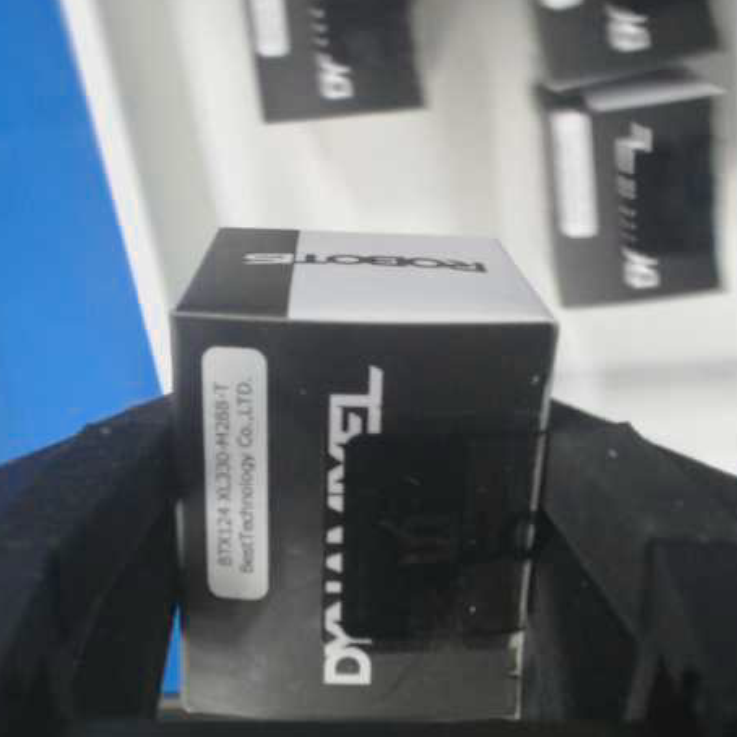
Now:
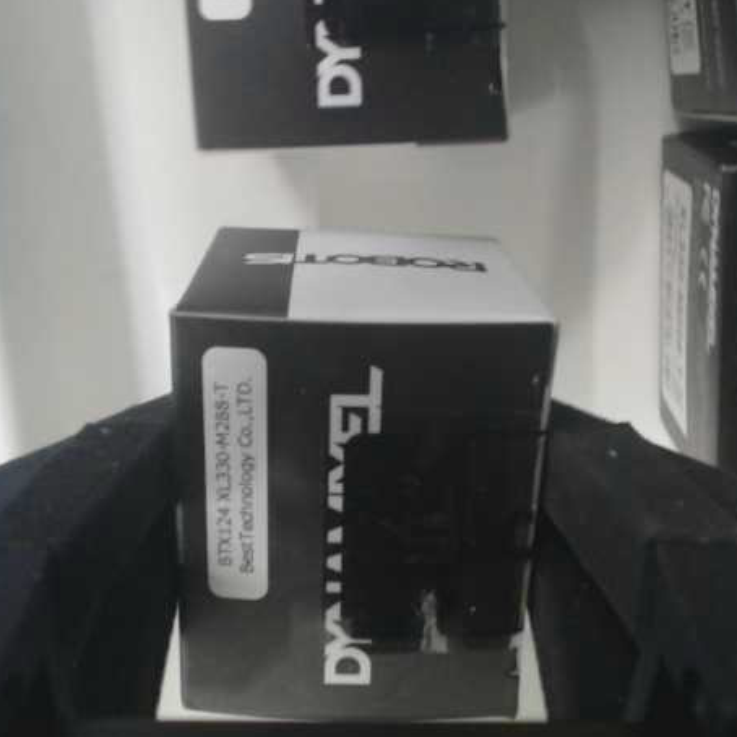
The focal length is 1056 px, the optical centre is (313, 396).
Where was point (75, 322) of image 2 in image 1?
[189, 228]
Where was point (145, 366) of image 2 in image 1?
hidden
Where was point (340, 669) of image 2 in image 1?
moved
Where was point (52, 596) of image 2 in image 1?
on the gripper
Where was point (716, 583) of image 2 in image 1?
on the gripper
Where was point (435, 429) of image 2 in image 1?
moved
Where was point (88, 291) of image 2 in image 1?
[195, 208]
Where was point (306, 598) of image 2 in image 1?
moved
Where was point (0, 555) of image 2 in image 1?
on the gripper
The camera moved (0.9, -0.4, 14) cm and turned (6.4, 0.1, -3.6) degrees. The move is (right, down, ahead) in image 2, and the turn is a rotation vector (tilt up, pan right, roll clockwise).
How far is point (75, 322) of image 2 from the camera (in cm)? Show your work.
Same point in image 1: (189, 228)
Lens distortion: small
Corrected for the turn = (189, 228) rotated by (-6.4, -0.1, 3.6) degrees = (196, 340)
Parallax in x = 196 - 75 = 121 px
Pixels from centre = 196 - 313 = -117 px
Depth = (focal length × move right - pixels from centre × move ahead) / parallax = (1056 × 0.9 - (-117) × 14) / 121 = (950.4 - (-1638)) / 121 = 2588.4 / 121 = 21.4 cm
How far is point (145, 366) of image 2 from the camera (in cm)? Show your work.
Same point in image 1: hidden, so can't triangulate
Depth by eye ≈ 23.2 cm
